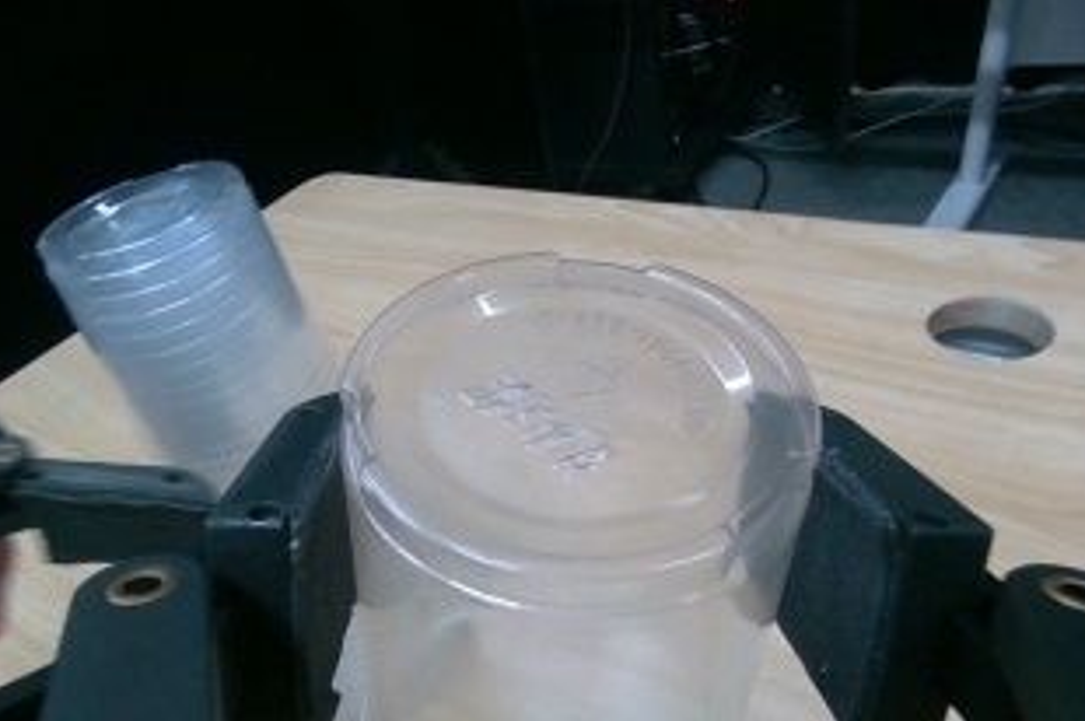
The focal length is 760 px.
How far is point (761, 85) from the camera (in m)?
1.995
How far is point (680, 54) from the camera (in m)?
1.639
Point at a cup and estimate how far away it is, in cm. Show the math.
Position in the image: (582, 407)
Endpoints: (355, 545), (792, 545)
Size in pixels = 792 - 355 = 437 px
Actual size ≈ 4.5 cm
Distance = focal length * actual size / size in pixels = 760 * 4.5 / 437 = 7.8 cm
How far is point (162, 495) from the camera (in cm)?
15.3
